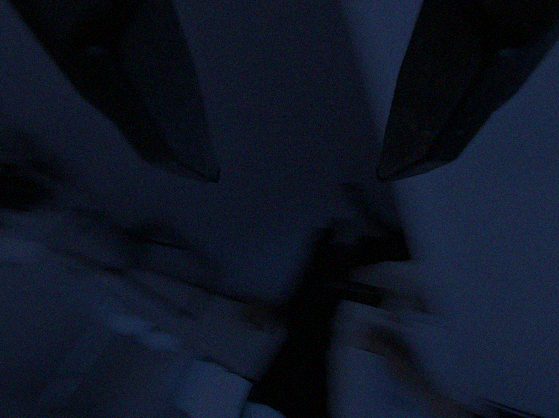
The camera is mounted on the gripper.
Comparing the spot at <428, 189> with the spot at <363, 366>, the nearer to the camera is the spot at <428, 189>.
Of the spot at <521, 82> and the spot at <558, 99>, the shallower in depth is the spot at <521, 82>.
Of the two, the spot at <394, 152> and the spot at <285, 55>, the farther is the spot at <285, 55>.
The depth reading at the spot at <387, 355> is 83.8 cm.
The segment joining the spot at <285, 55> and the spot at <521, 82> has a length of 89.8 cm.
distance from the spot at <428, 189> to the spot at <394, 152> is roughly 17.6 cm
